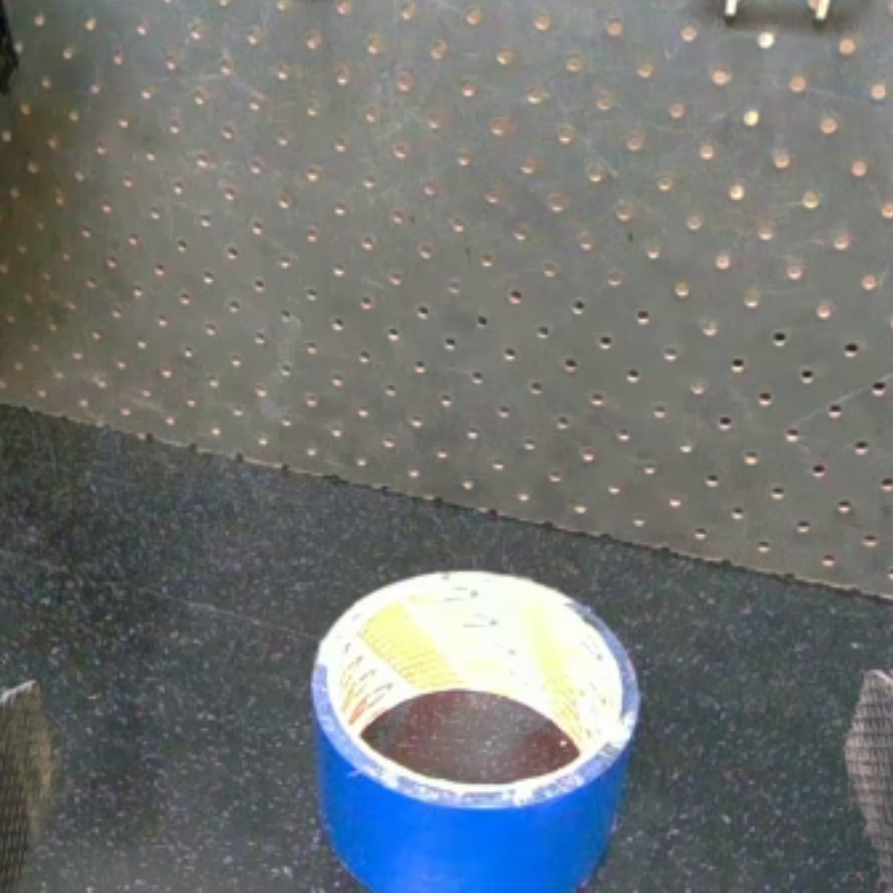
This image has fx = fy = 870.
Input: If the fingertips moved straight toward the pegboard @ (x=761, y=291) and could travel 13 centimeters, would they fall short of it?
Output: yes
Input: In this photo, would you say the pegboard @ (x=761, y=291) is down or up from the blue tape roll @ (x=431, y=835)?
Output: up
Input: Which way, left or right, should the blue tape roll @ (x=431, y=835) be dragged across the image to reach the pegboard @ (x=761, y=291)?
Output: right
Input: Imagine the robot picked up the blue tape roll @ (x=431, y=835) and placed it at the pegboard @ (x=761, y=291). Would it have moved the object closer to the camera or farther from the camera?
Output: farther
